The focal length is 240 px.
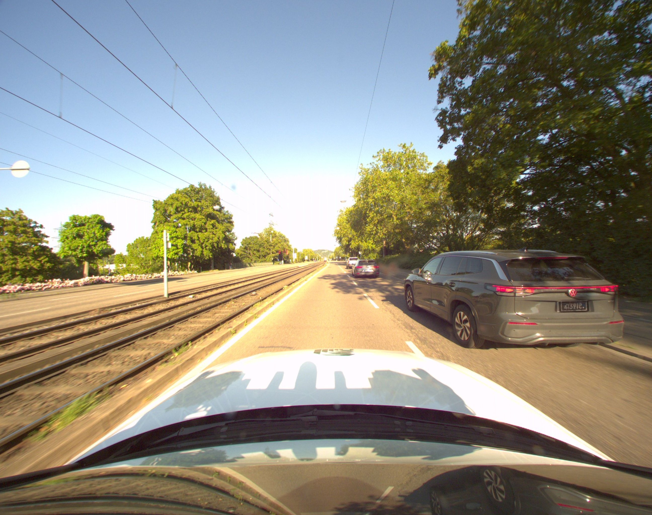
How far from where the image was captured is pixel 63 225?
862 inches

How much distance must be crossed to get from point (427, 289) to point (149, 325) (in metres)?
7.49

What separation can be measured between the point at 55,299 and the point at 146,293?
4.91 meters

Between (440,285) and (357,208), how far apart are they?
40460 mm

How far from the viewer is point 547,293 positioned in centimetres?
272

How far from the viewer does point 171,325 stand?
22.4 feet

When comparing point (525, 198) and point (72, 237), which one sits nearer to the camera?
point (525, 198)

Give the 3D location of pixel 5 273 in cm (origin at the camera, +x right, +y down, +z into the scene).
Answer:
(-3856, 200, 2890)

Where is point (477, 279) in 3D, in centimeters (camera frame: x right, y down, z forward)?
(232, 37, 385)

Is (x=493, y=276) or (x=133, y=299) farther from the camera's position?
(x=133, y=299)

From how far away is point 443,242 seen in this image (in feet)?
69.0

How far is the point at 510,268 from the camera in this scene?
131 inches

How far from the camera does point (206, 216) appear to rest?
148ft

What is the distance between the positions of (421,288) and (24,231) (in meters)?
43.2

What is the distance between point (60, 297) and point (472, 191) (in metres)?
23.7

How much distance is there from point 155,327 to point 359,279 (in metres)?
12.7

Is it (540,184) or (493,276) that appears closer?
(493,276)

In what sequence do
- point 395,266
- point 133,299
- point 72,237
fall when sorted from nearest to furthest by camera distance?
point 133,299 → point 72,237 → point 395,266

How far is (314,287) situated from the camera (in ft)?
42.8

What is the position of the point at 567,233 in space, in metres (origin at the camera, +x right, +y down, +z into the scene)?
(8.59, -0.80, 8.83)

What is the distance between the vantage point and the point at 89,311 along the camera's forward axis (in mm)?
8749

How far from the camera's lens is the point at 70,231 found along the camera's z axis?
21578mm

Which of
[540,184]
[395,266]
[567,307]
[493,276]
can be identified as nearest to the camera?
[567,307]
